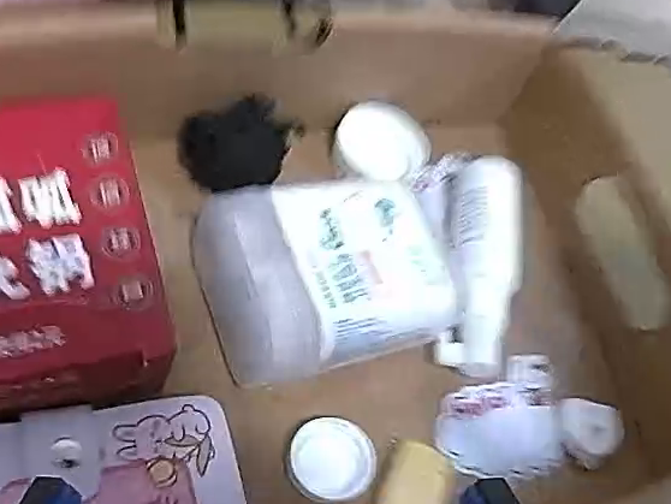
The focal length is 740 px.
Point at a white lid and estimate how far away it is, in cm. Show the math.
Location: (328, 460)
Endpoints: (332, 416), (332, 502)
Span in the image = 502 - 416 = 86 px
Actual span: about 2.9 cm
Depth = focal length * actual span / span in the image = 740 * 2.9 / 86 = 25.0 cm
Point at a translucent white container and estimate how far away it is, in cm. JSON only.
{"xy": [328, 276], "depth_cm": 24.0}
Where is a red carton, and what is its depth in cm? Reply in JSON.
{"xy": [1, 280], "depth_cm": 22.2}
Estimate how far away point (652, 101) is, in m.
0.422
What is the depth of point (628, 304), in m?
0.294
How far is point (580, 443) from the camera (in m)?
0.276
